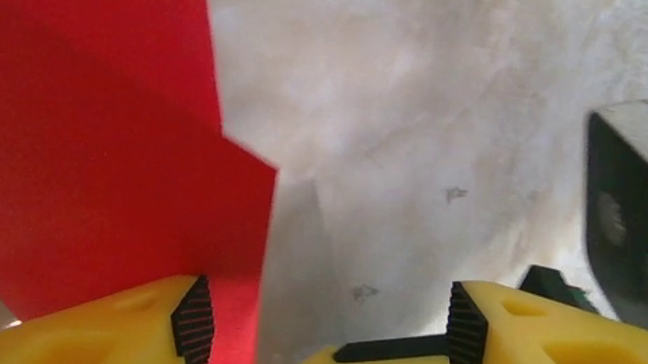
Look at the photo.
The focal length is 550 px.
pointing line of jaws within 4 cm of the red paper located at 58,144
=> no
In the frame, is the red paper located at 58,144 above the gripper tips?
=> yes
